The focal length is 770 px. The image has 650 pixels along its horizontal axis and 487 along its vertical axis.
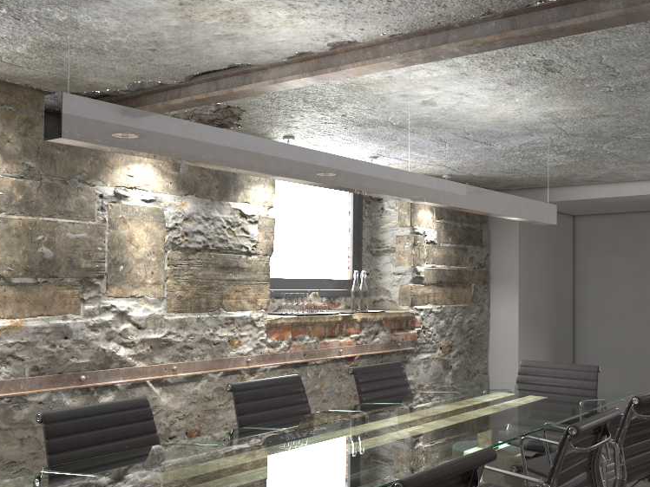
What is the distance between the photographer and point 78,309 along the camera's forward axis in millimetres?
3653

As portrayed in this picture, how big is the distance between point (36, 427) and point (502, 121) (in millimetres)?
2752

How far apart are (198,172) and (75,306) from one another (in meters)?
1.05

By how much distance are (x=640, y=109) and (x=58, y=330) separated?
298cm

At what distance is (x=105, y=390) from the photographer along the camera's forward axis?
376 cm

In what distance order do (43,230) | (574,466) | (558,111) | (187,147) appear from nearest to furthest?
(187,147), (574,466), (43,230), (558,111)

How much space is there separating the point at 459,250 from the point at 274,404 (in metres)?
3.46

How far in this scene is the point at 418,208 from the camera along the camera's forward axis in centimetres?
610

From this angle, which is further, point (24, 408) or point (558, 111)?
point (558, 111)

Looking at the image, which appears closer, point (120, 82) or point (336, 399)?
point (120, 82)

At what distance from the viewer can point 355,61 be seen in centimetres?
284

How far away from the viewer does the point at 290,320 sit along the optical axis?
15.8ft

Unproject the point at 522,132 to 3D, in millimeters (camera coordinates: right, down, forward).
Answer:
(1121, -631, 4357)

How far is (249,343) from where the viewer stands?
4.54m

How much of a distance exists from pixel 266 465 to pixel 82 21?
1584mm

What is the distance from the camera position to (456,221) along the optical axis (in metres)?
6.59

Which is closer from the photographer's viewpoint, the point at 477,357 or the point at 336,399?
the point at 336,399

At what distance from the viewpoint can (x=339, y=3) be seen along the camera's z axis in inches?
94.2

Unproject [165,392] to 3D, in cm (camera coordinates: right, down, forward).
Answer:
(-84, 79, 407)

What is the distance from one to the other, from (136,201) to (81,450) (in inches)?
62.8

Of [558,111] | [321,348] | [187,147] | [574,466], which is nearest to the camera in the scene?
[187,147]

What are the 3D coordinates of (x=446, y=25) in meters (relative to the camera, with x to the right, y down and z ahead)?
(0.41, -0.73, 2.57)

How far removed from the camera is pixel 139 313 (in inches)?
154
